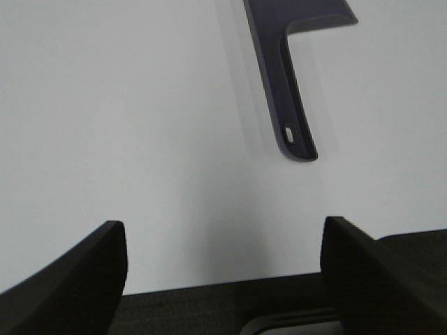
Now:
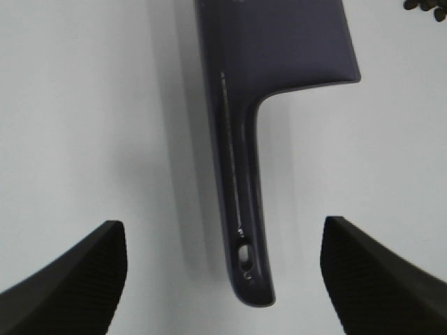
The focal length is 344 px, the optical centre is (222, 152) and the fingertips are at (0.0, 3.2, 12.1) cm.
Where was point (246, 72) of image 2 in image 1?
[275, 13]
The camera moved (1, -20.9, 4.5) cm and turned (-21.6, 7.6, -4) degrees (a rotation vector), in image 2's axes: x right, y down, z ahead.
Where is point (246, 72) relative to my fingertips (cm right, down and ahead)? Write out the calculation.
Match in image 1: (275, 13)
Lens distortion: small
Without the rotation = (275, 13) rotated by (21.6, -7.6, 4) degrees = (254, -167)
Shift in y = -167 − 72 = -239 px
Pixels from centre = -167 − 152 = -319 px
Depth = (focal length × move down − pixels from centre × move ahead) / shift = (344 × (-20.9) − (-319) × 4.5) / (-239) = (-7189.6 − (-1435.5)) / (-239) = -5754.1 / (-239) = 24.1 cm
Right of the camera = (x − centre x) × depth / focal length = (246 − 222) × 24.1 / 344 = 1.7 cm
Down from the camera = (y − centre y) × depth / focal length = (72 − 152) × 24.1 / 344 = -5.6 cm
Offset = (right, down, depth) − fingertips = (1.7, -5.6, 24.1) − (0.0, 3.2, 12.1) = (1.7, -8.8, 12.0) cm
If I closed now, would that point be between the fingertips? no
